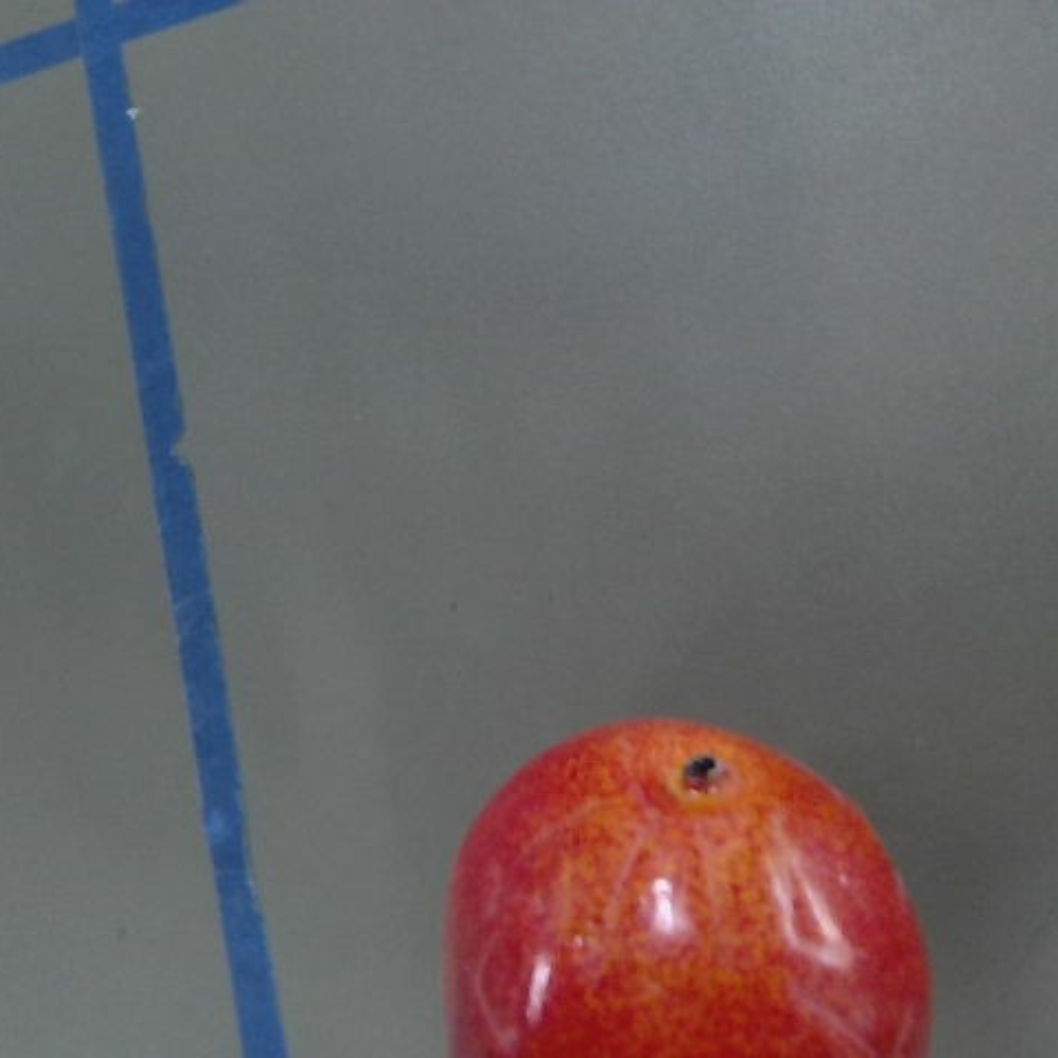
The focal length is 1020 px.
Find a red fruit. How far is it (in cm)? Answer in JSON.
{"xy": [666, 893], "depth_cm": 13.6}
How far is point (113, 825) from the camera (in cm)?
22.6
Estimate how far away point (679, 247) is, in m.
0.213
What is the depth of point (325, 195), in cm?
22.7
